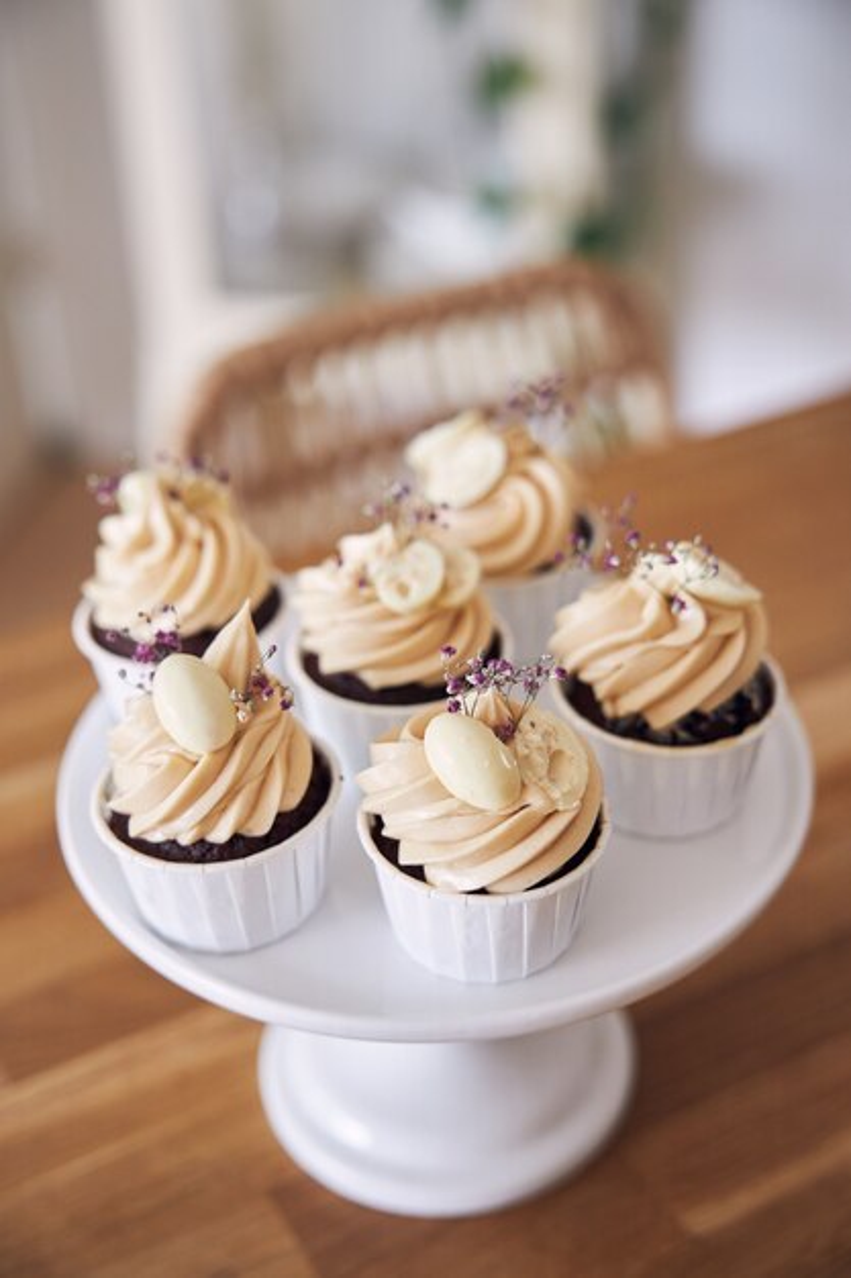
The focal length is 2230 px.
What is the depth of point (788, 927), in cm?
70.3
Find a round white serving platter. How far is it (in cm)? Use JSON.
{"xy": [449, 1042], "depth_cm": 58.6}
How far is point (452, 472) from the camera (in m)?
0.722
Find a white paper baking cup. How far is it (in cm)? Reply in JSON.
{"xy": [484, 919], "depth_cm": 58.0}
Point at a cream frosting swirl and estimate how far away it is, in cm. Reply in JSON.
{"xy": [476, 829], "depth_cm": 57.9}
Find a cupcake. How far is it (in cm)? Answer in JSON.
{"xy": [219, 801], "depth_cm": 59.7}
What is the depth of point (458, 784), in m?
0.574
